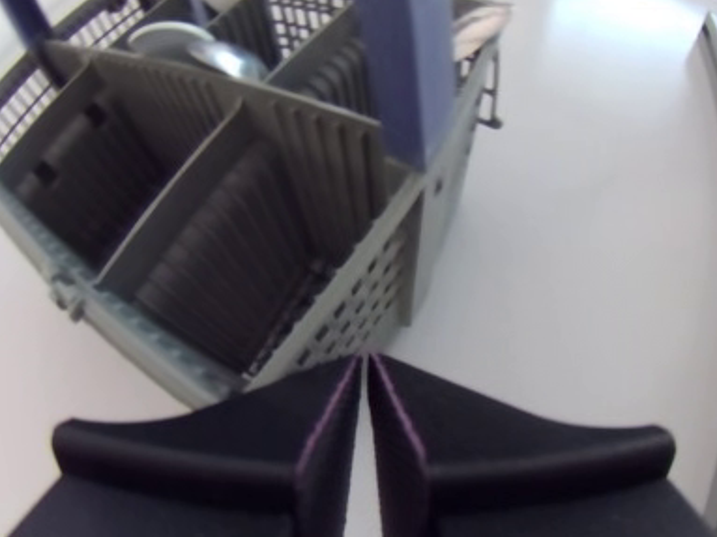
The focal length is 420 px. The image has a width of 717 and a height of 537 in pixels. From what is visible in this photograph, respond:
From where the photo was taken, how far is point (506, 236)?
0.705 feet

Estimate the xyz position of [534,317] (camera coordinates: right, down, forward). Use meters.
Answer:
(0.086, 0.024, 0.195)

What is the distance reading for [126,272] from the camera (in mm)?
131

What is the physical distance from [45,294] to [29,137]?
114 mm

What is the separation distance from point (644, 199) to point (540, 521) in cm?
24.8

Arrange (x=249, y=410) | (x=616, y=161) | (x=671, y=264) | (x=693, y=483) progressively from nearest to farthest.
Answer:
1. (x=249, y=410)
2. (x=693, y=483)
3. (x=671, y=264)
4. (x=616, y=161)

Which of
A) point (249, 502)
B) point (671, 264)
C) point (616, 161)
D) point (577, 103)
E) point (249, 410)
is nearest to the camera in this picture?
point (249, 502)

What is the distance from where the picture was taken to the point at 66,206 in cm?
19.2

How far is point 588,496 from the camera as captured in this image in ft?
0.128

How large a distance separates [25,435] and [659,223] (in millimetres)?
408

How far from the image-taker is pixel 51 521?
0.031m

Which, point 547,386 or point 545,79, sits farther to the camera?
point 545,79

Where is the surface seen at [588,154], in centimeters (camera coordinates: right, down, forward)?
(14.6, -7.1, 23.4)

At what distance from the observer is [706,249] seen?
198 mm

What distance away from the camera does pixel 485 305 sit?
0.200 metres

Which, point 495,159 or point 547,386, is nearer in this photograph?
point 547,386

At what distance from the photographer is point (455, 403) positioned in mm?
65

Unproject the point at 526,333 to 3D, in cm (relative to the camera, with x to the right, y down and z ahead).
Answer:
(8.1, 3.2, 19.2)

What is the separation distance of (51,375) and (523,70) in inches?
14.89

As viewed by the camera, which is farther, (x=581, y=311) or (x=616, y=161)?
(x=616, y=161)

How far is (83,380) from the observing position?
200 millimetres
